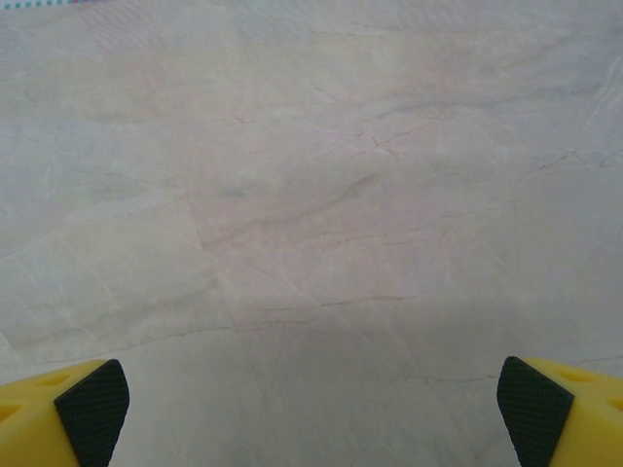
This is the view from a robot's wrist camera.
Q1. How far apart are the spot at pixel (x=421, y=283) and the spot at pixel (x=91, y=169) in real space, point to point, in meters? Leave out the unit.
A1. 0.199

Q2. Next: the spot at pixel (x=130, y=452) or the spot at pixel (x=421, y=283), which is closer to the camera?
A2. spot at pixel (x=130, y=452)

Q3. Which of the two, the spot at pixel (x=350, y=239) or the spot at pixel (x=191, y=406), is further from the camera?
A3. spot at pixel (x=350, y=239)

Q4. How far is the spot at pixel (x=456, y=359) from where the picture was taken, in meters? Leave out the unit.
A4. 0.143

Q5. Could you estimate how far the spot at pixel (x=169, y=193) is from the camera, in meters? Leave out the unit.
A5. 0.209

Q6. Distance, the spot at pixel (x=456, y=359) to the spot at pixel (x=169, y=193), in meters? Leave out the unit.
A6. 0.162

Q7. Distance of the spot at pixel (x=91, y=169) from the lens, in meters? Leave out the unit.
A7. 0.227

